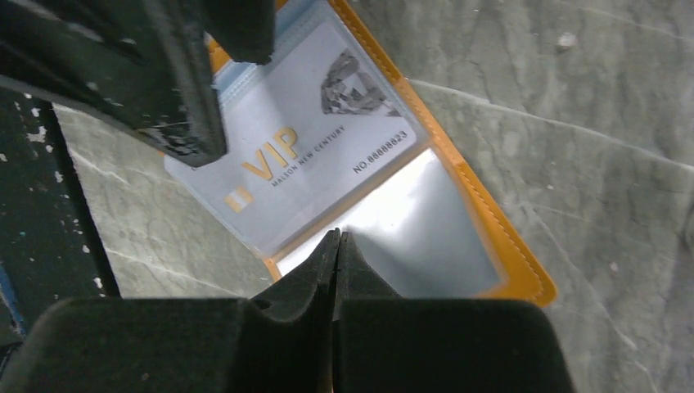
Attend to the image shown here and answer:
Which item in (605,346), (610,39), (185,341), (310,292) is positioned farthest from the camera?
(605,346)

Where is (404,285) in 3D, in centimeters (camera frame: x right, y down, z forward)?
(2.4, 4.2, 16.5)

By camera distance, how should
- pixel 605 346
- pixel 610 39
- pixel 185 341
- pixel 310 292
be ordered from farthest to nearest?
pixel 605 346 > pixel 610 39 > pixel 310 292 > pixel 185 341

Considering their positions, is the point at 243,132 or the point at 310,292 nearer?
the point at 310,292

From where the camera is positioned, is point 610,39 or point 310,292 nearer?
point 310,292

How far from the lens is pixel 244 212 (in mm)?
153

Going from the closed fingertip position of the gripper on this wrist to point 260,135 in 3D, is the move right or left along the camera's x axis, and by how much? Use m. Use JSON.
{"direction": "left", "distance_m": 0.030}

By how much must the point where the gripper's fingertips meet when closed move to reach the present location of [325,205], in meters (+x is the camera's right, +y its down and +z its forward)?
(-0.006, -0.014, 0.000)

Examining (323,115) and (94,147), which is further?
(94,147)

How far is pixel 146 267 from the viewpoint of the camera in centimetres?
19.0

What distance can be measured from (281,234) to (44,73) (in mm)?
101

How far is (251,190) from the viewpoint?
148mm

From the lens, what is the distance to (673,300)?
0.157 metres

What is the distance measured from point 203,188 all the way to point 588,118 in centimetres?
15.9

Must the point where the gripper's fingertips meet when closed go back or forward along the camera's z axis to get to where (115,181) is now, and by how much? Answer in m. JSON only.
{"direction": "forward", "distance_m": 0.025}

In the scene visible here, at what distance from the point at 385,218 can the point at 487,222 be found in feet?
0.145

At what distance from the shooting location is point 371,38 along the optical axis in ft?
0.447

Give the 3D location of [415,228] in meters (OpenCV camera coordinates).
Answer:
(0.027, 0.014, 0.155)

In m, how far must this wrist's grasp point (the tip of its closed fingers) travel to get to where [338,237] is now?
0.014

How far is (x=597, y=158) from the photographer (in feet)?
0.464

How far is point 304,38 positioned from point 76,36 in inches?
2.96

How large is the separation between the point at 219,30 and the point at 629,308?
20.4 centimetres

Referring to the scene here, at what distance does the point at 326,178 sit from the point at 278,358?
10.1 cm

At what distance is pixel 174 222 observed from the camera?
0.178 m

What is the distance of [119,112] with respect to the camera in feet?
0.258

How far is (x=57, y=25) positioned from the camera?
0.061m

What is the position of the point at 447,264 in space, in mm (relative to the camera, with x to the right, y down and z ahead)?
(42, 31, 159)
